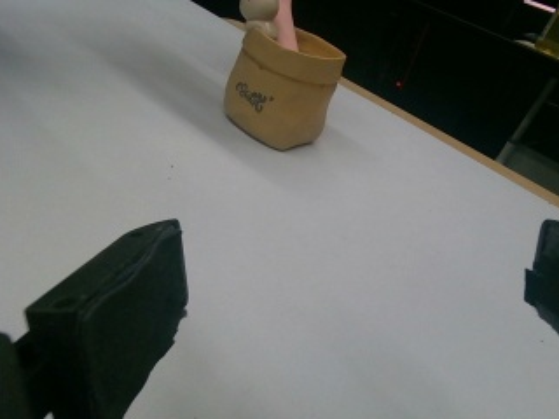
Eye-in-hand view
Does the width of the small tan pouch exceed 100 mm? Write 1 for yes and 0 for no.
0
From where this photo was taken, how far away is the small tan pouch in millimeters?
roughly 269 mm
